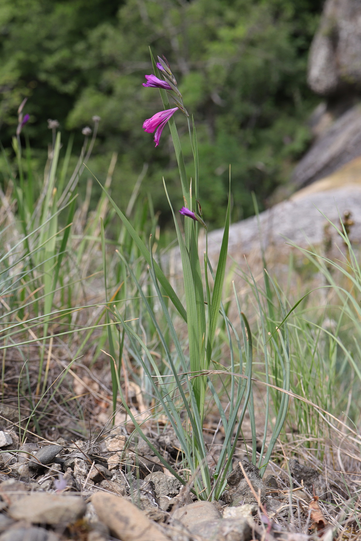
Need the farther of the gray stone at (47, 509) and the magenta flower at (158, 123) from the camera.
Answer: the magenta flower
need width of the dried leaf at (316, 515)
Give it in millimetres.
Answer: 13 millimeters
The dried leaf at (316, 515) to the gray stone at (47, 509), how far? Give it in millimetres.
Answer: 278 millimeters
